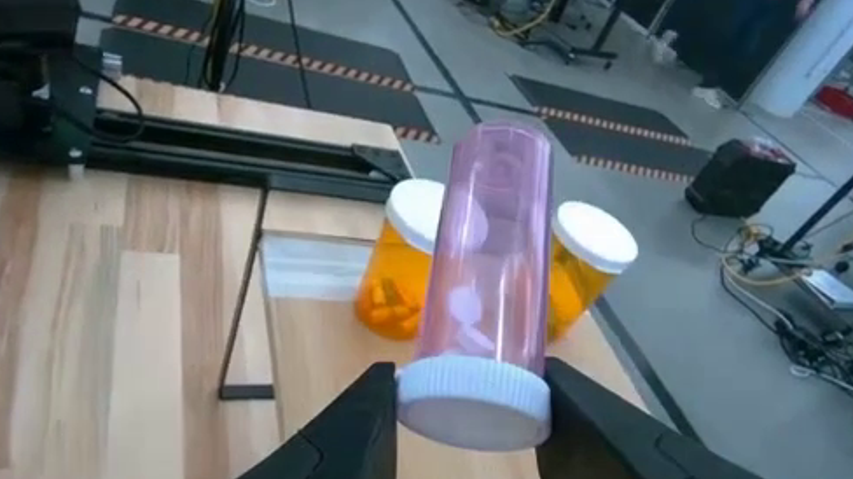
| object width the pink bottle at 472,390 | 2 centimeters |
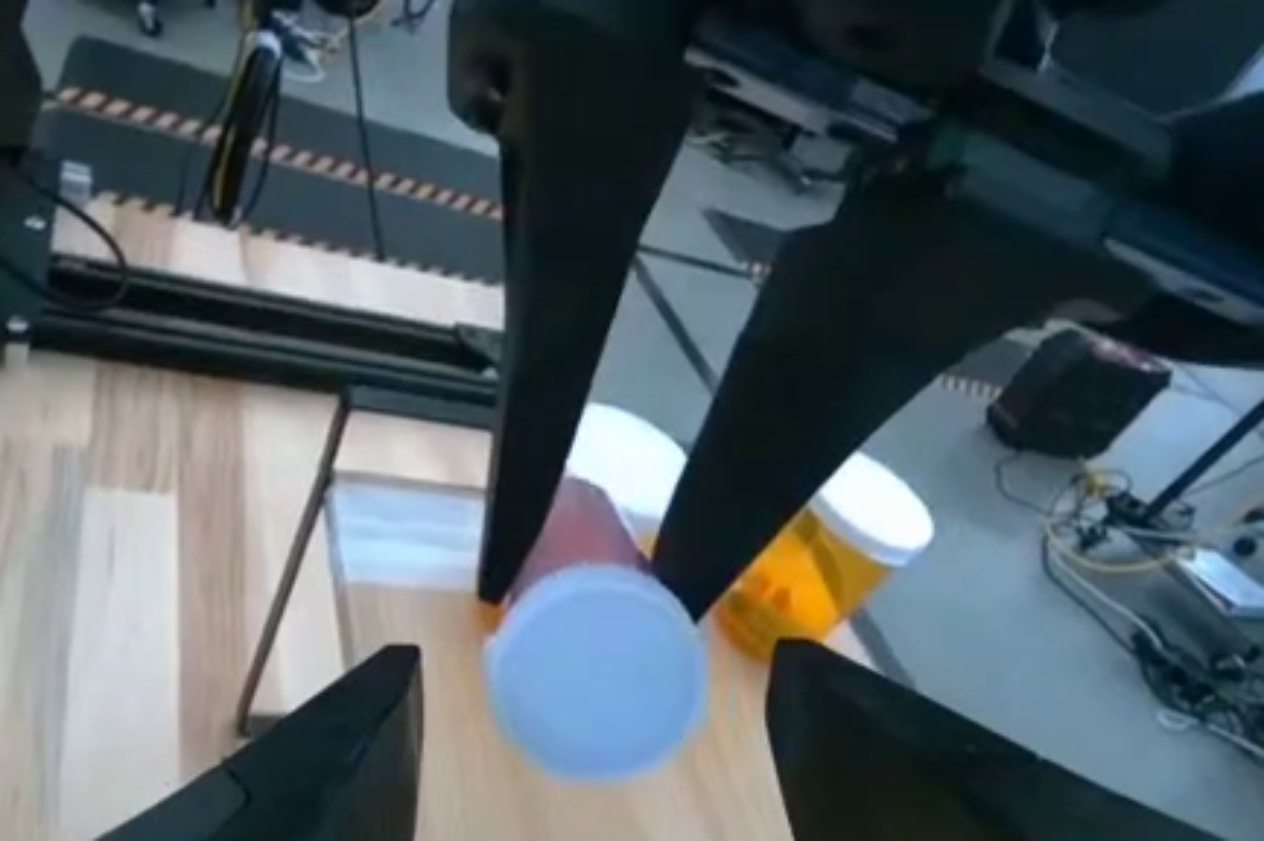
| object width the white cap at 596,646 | 3 centimeters |
